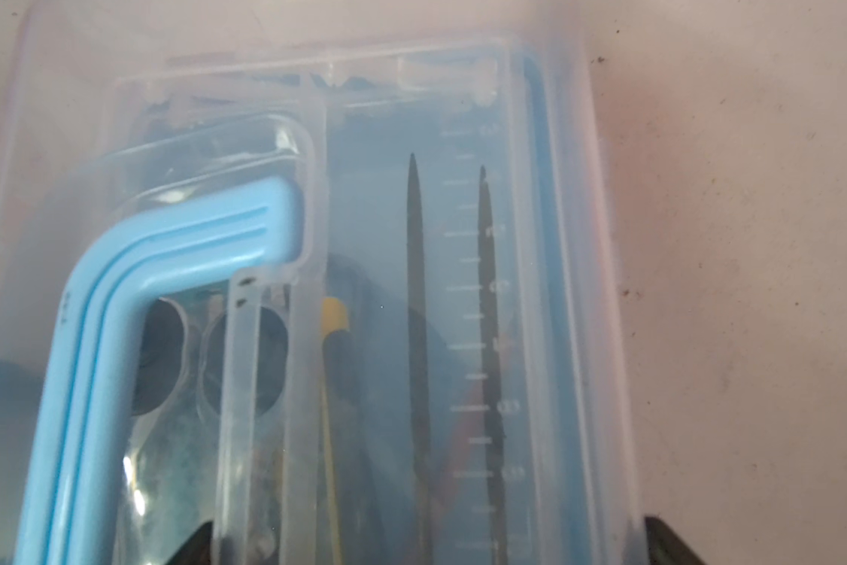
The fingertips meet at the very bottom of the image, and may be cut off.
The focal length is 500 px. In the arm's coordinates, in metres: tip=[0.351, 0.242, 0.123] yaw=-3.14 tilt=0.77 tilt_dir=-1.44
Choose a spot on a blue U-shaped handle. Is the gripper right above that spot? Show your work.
Blue U-shaped handle: pixel (178, 247)
Going straight down, the gripper lands at: (452, 480)
Error right in the image ~ -0.050 m
Error up in the image ~ 0.054 m
Image right, in the arm's axes = (cos(yaw), sin(yaw)) = (cos(-3.14), sin(-3.14)) = (-1.000, -0.002)
Image up, in the arm's axes = (-sin(yaw), cos(yaw)) = (0.002, -1.000)
Move = error right * image right + error up * image up = -0.050 * (-1.000, -0.002) + 0.054 * (0.002, -1.000) = (0.050, -0.054) m
Target = tip + move = (0.351, 0.242) + (0.050, -0.054) = (0.401, 0.188) m
Distance to move = sqrt(0.050**2 + (-0.054)**2) = 0.074 m
Lined up (within 0.02 m)? 0.074 >= 0.02, so no
